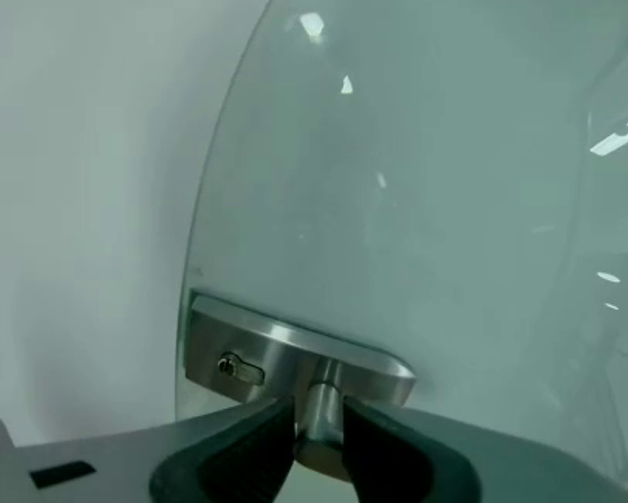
The depth at the steel lock plate located at (290, 350) is 14.1 centimetres.
The spot at (350, 205) appears at a camera distance of 15.6 centimetres.
Looking through the camera, the spot at (480, 389) is about 15.6 centimetres away.
The depth of the spot at (285, 331) is 14.6 centimetres.
The depth at the spot at (424, 370) is 16.1 centimetres.
From where the picture was taken, the spot at (384, 121) is about 14.7 centimetres away.
From the steel lock plate located at (290, 350) to the spot at (249, 245) it is 8.0 centimetres.
